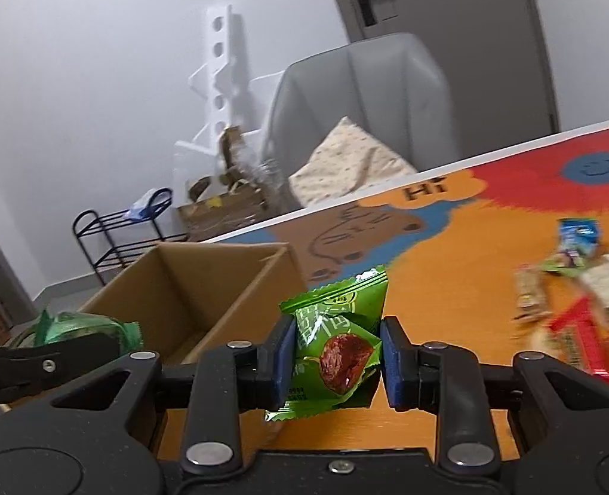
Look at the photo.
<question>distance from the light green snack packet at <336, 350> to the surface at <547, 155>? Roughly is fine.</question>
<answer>52 cm</answer>
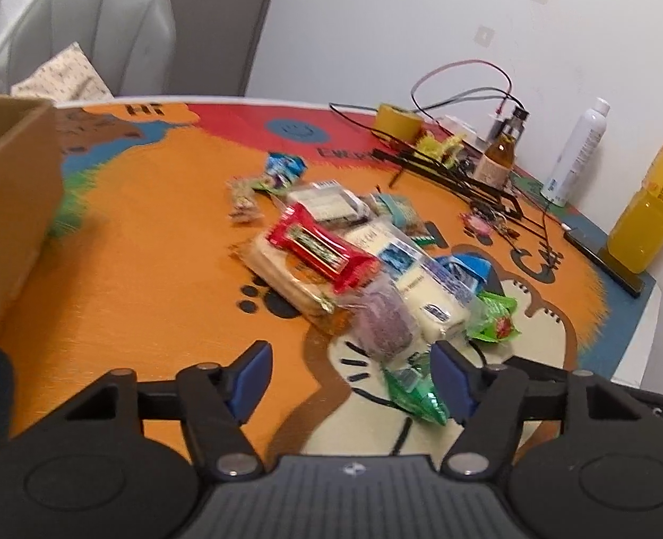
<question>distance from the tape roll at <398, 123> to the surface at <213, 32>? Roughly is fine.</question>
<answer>164 cm</answer>
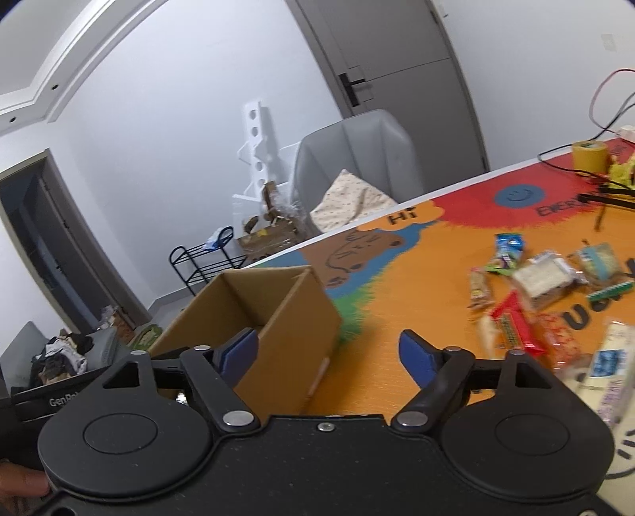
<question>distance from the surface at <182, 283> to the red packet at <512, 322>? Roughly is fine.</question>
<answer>284 cm</answer>
